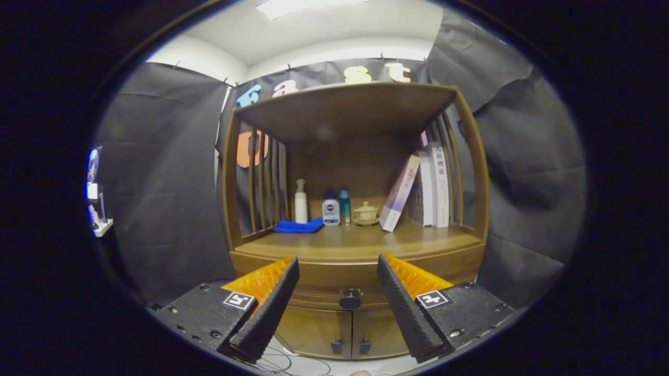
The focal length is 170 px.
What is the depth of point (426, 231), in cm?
38.9
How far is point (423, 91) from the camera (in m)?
0.276
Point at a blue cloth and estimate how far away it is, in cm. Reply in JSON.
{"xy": [289, 227], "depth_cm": 49.0}
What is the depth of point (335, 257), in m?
0.291
